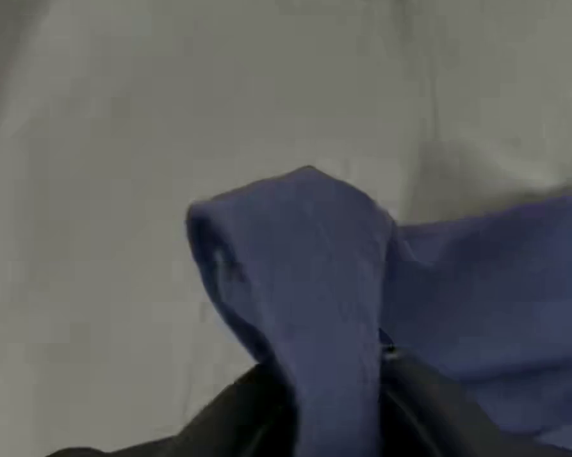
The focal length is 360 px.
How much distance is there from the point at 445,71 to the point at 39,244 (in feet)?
0.916

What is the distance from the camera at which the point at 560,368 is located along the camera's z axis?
0.534 ft

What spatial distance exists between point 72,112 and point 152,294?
0.156 m

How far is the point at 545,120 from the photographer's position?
169 millimetres

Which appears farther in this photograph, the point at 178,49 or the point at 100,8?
the point at 100,8

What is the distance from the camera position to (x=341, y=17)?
21.7 cm

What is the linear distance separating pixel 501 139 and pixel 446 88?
45 mm

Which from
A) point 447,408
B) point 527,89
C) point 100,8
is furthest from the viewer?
point 100,8

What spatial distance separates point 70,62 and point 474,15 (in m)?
0.326

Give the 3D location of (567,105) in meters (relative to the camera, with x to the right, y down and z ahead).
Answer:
(0.173, -0.072, 0.169)

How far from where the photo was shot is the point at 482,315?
0.549ft

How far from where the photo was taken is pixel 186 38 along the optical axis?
0.775 feet

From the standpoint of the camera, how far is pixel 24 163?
230 millimetres

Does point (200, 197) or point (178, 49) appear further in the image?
point (178, 49)

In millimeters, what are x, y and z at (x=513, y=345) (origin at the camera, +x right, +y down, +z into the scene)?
(119, 67, 165)

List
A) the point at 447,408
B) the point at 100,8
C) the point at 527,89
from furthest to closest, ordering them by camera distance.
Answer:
the point at 100,8, the point at 527,89, the point at 447,408

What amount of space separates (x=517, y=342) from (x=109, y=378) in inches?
8.80

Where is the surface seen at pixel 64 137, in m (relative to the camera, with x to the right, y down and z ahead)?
(-0.161, -0.059, 0.228)

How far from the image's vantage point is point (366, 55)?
0.665 ft

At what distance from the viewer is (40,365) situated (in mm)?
195

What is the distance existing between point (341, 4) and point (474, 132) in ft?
0.443

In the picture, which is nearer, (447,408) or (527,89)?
(447,408)

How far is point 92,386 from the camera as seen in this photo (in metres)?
0.184
